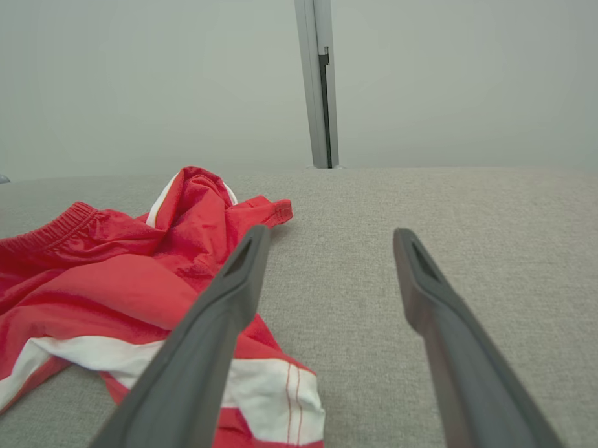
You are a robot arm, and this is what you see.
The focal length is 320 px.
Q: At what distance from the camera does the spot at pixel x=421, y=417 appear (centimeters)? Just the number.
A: 16.5
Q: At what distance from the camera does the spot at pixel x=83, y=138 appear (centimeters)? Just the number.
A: 87.8
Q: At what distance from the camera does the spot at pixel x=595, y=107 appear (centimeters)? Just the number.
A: 55.0
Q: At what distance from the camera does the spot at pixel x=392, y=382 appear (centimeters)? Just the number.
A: 18.3
